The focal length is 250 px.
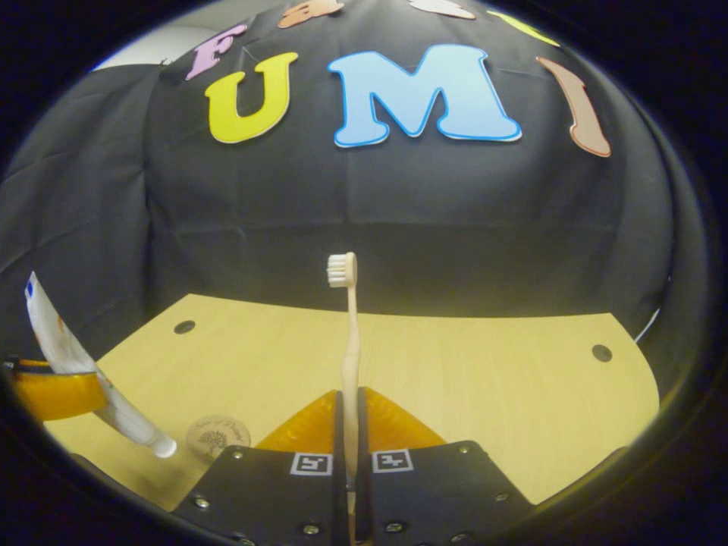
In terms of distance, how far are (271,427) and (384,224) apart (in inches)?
16.90

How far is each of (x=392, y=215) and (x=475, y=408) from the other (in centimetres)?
39.5

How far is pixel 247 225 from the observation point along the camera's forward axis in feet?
1.863

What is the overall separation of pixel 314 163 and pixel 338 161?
5.7 centimetres

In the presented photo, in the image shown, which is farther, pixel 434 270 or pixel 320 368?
pixel 434 270

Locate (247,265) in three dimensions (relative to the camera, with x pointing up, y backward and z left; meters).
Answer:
(0.024, -0.613, 0.318)

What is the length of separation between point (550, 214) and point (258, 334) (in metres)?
0.609

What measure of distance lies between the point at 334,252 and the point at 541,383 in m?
0.488

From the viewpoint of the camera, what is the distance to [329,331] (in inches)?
16.59

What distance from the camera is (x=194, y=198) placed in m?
0.569

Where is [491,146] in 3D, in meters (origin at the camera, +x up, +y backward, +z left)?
(0.258, -0.340, -0.233)

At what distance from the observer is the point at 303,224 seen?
0.523 m

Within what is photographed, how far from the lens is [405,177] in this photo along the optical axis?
424 mm

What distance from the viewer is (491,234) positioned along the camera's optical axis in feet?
1.340

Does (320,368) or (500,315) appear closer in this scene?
(320,368)

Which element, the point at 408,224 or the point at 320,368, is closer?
the point at 320,368

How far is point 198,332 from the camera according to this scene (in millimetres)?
393

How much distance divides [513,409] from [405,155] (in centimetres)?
49.9

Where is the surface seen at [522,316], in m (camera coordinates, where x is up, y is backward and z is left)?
(-0.104, -0.443, -0.350)

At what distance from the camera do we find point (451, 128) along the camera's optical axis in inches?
13.88

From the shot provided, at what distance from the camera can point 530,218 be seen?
369 millimetres
